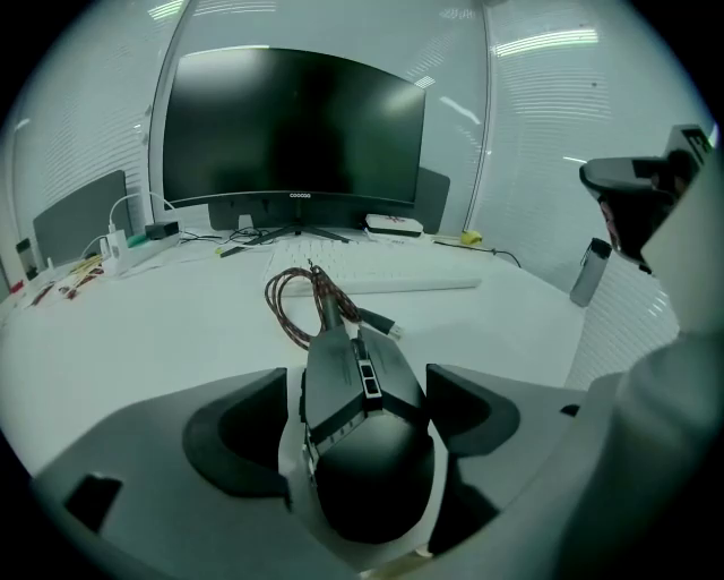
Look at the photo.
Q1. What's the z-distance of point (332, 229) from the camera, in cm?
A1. ~49.5 centimeters.

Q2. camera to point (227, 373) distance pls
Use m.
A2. ~0.106 meters.

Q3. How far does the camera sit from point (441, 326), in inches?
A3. ~7.3 inches.

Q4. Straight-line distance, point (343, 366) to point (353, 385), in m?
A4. ~0.014 meters.

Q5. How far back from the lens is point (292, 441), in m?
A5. ~0.078 meters.

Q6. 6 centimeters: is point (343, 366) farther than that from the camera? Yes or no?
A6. Yes.

